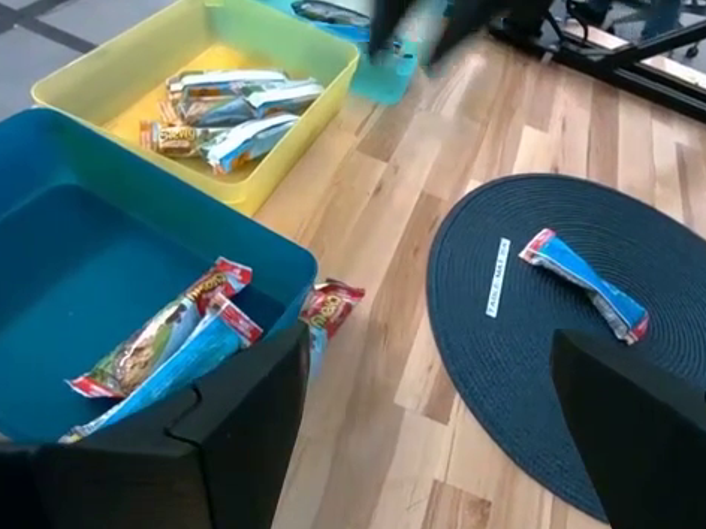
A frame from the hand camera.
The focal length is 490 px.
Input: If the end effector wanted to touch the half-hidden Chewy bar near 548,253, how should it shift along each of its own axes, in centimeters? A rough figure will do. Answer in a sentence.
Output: In the gripper's own frame, the offset from the fingertips to the half-hidden Chewy bar near 548,253 is 13 centimetres right, 9 centimetres down and 35 centimetres forward.
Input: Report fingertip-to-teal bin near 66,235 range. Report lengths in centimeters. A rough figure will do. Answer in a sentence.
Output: Measured at the fingertips, my distance to the teal bin near 66,235 is 38 centimetres.
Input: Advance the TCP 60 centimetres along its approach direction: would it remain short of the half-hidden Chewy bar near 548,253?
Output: No.
